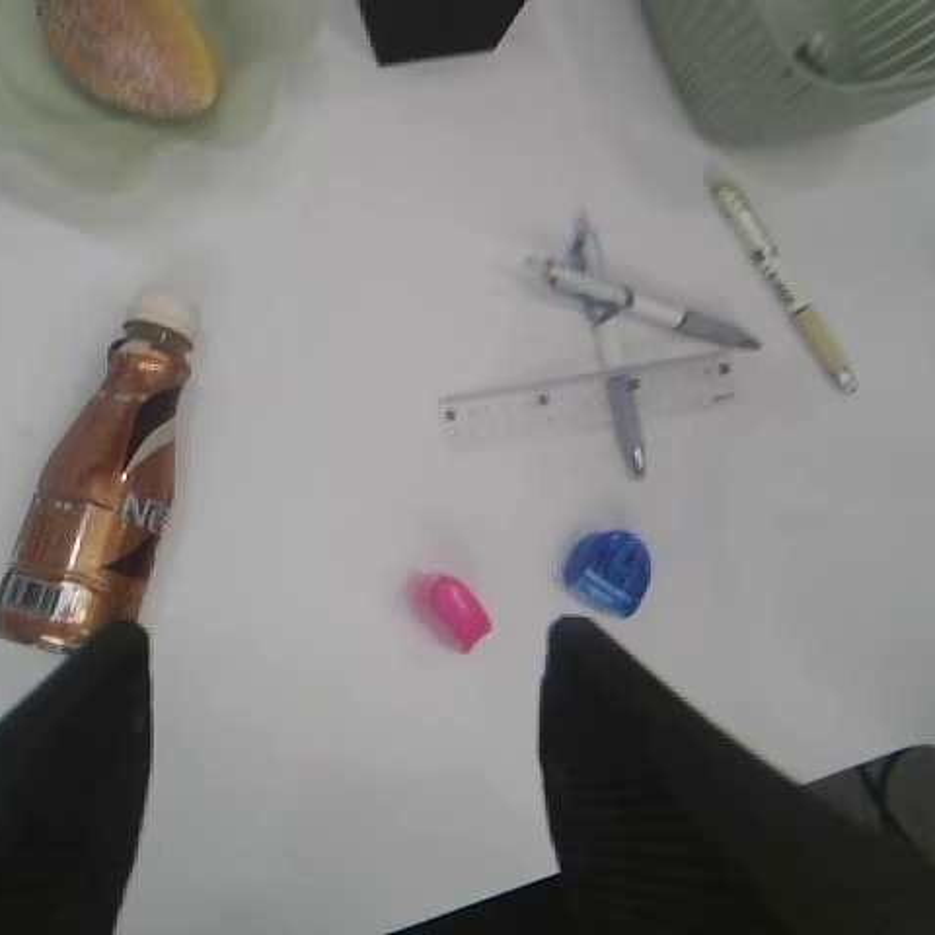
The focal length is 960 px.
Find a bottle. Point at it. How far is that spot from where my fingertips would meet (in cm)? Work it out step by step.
Where the fingertips would meet: pixel (350, 688), depth ≈ 12.0 cm
Bottle: pixel (84, 554), depth ≈ 38.2 cm
Forward = object depth - fingertip depth = 38.2 - 12.0 = 26.2 cm
Right of the fingertips ≈ -10.1 cm
Down from the fingertips ≈ 1.5 cm
Total distance = √(forward² + right² + down²) = √(26.2² + (-10.1)² + 1.5²) = 28.1 cm
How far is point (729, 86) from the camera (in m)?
0.517
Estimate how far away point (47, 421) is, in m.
0.448
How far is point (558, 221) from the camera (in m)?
0.528
